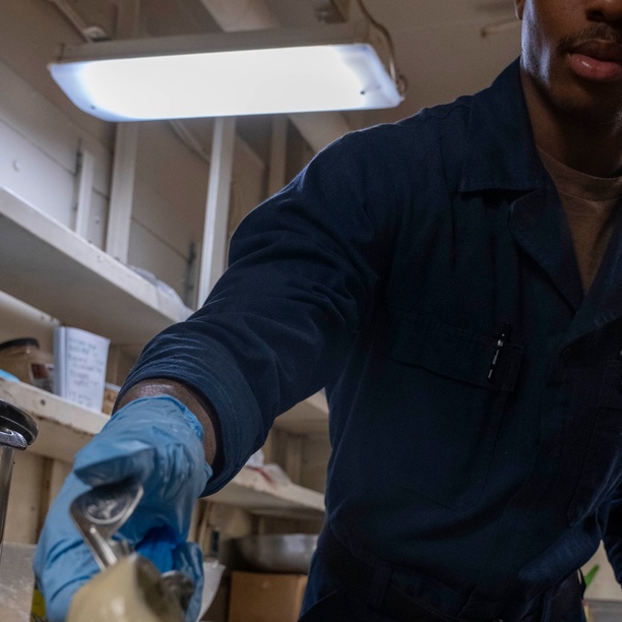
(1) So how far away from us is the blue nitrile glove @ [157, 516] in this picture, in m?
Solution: Maybe 0.632 meters.
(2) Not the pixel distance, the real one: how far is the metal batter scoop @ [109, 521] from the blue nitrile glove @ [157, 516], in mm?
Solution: Roughly 58 millimeters in a straight line.
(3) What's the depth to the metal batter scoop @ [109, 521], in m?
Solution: Its depth is about 0.576 meters.
